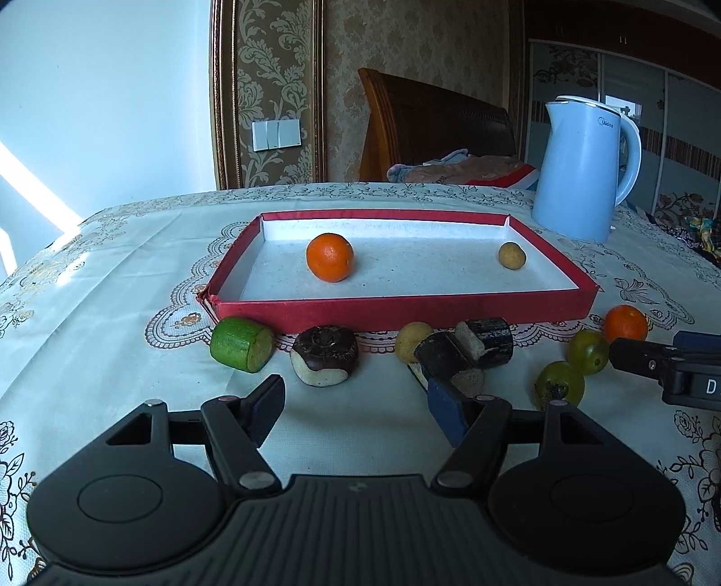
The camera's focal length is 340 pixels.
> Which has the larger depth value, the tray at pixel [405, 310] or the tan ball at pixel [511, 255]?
tan ball
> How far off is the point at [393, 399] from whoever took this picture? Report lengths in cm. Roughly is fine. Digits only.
19
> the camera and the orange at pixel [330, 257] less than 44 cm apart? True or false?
true
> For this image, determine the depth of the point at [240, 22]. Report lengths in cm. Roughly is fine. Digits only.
66
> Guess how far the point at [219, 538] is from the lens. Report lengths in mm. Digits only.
42
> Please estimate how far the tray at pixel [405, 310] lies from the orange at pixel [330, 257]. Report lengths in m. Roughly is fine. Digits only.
0.09
